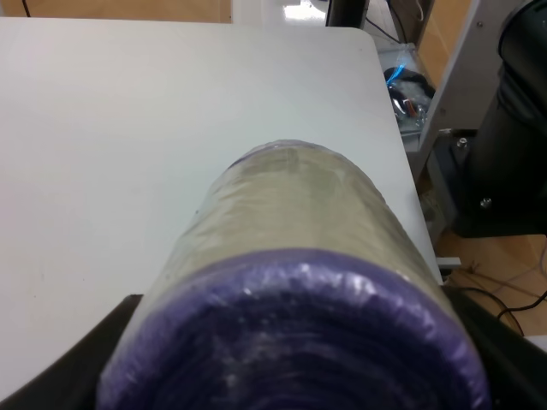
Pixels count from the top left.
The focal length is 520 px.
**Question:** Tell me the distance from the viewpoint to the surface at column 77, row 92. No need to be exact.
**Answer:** approx. 58 centimetres

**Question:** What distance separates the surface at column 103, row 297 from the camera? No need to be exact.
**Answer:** approx. 43 centimetres

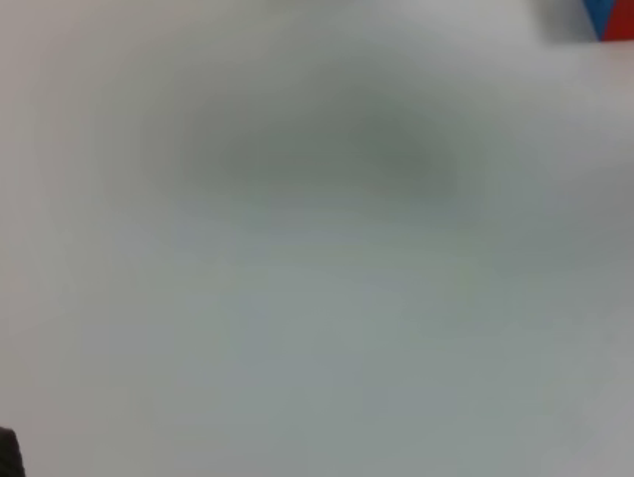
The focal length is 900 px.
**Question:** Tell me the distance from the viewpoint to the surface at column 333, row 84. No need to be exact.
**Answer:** approx. 51 centimetres

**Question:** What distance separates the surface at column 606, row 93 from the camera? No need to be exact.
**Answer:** approx. 51 centimetres

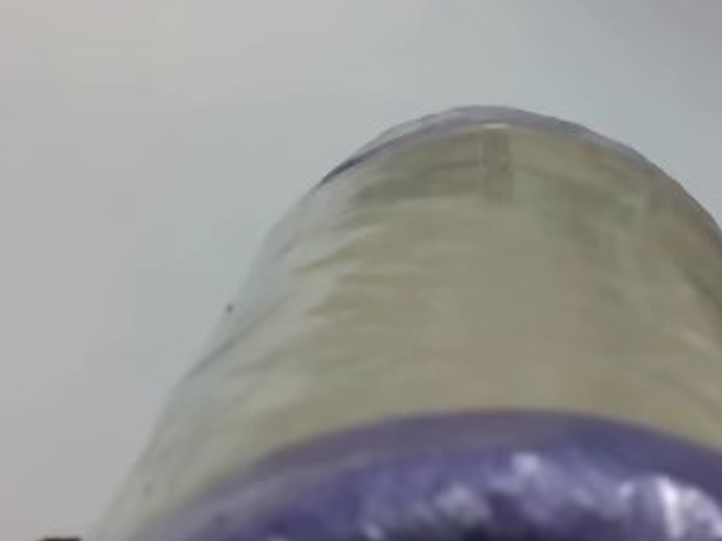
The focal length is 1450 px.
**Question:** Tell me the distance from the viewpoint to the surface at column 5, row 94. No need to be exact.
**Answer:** approx. 53 centimetres

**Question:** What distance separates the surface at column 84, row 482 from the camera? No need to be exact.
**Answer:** approx. 44 centimetres

